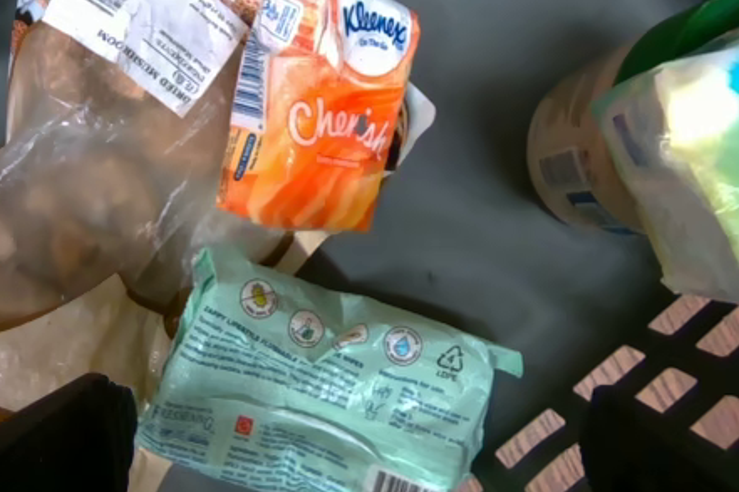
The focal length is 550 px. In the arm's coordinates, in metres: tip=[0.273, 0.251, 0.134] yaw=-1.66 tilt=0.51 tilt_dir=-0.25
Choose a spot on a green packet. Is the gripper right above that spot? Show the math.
Green packet: at (319, 390)
Going straight down, the gripper lands at: (325, 329)
Error right in the image ≈ -0.002 m
Error up in the image ≈ -0.019 m
Image right, in the arm's axes = (cos(yaw), sin(yaw)) = (cos(-1.66), sin(-1.66)) = (-0.089, -0.996)
Image up, in the arm's axes = (-sin(yaw), cos(yaw)) = (0.996, -0.089)
Move = error right × image right + error up × image up = -0.002 × (-0.089, -0.996) + (-0.019) × (0.996, -0.089) = (-0.019, 0.004) m
Goal = tip + move = (0.273, 0.251) + (-0.019, 0.004) = (0.254, 0.255) m
Length of the move = √((-0.019)² + 0.004²) = 0.019 m
Lined up (within 0.02 m)? 0.019 < 0.02, so yes
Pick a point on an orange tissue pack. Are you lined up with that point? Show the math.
Orange tissue pack: at (319, 114)
Going straight down, the gripper lands at: (325, 329)
Error right in the image ≈ -0.004 m
Error up in the image ≈ 0.066 m
Image right, in the arm's axes = (cos(yaw), sin(yaw)) = (cos(-1.66), sin(-1.66)) = (-0.089, -0.996)
Image up, in the arm's axes = (-sin(yaw), cos(yaw)) = (0.996, -0.089)
Move = error right × image right + error up × image up = -0.004 × (-0.089, -0.996) + 0.066 × (0.996, -0.089) = (0.066, -0.002) m
Goal = tip + move = (0.273, 0.251) + (0.066, -0.002) = (0.339, 0.249) m
Length of the move = √(0.066² + (-0.002)²) = 0.066 m
Lined up (within 0.02 m)? 0.066 ≥ 0.02, so no
